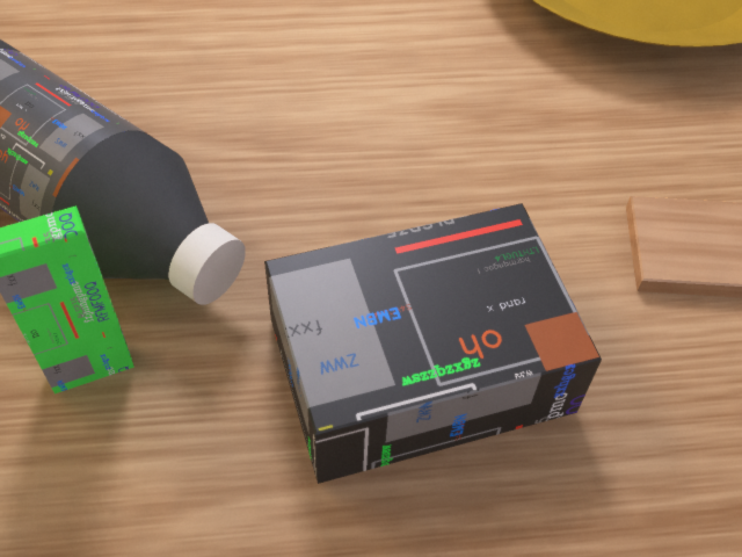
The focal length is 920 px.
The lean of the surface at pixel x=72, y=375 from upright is 0 deg.
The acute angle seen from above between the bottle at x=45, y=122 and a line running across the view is 37 deg.
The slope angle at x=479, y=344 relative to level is 0 deg.
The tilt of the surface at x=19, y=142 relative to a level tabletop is 30 deg.
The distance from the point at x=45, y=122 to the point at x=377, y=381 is 0.170 m.
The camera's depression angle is 55 deg.
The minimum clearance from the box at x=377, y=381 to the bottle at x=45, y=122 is 0.017 m.
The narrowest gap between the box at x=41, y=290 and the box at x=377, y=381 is 0.058 m.
